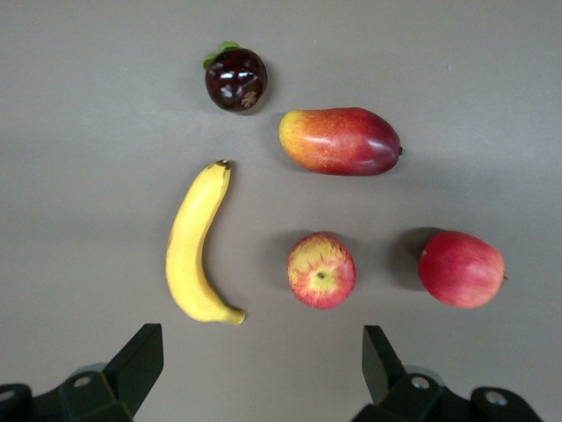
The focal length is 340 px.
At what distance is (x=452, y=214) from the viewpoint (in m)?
0.381

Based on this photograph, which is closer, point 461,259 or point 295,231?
point 461,259

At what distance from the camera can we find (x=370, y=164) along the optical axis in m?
0.328

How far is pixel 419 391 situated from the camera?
3.94 inches

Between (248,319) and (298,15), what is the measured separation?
0.347m

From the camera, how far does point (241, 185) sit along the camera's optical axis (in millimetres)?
387

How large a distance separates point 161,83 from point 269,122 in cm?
12.5

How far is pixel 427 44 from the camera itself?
34.8 cm

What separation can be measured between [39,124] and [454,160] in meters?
0.465

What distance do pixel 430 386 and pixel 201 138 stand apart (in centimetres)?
33.7

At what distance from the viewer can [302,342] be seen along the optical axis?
422 millimetres

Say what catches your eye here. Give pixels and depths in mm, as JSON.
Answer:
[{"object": "apple", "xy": [321, 271], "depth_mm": 337}, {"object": "banana", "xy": [198, 247], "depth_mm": 369}]

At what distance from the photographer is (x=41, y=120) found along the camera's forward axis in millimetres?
381

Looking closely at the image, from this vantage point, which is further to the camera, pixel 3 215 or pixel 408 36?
pixel 3 215

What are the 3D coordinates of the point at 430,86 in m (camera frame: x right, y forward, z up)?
(0.155, 0.356, 0.135)

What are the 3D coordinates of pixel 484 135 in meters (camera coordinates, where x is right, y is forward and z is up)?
(0.216, 0.363, 0.085)

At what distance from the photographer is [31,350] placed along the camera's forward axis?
0.440m

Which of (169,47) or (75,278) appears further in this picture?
(75,278)
